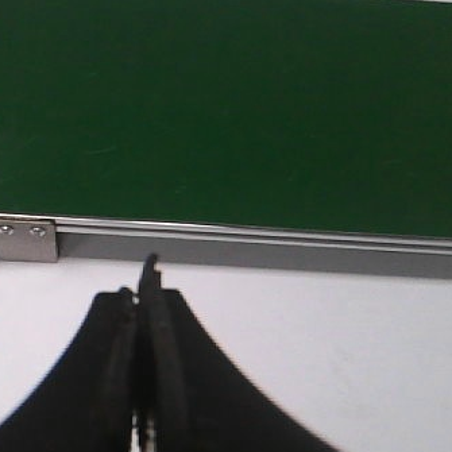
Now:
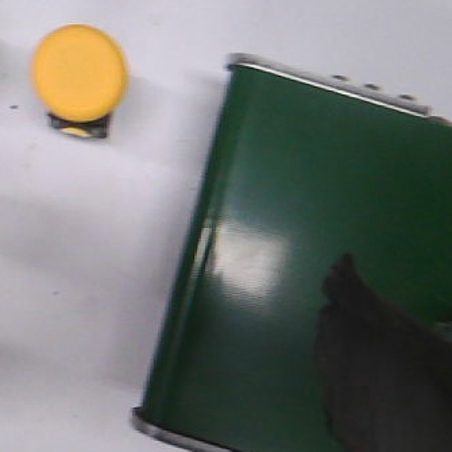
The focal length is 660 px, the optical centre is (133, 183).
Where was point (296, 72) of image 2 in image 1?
out of view
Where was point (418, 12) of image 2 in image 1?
out of view
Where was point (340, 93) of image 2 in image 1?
out of view
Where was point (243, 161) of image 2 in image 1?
out of view
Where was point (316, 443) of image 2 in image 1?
out of view
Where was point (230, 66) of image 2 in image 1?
out of view
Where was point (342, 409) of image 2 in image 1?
on the gripper
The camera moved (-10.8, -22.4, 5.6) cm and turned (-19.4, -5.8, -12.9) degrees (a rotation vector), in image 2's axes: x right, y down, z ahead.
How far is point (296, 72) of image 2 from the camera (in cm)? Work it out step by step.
In image 1: out of view, so can't triangulate
Estimated depth: about 26.6 cm
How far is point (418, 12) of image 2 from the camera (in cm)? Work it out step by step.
In image 1: out of view, so can't triangulate
Estimated depth: about 34.4 cm
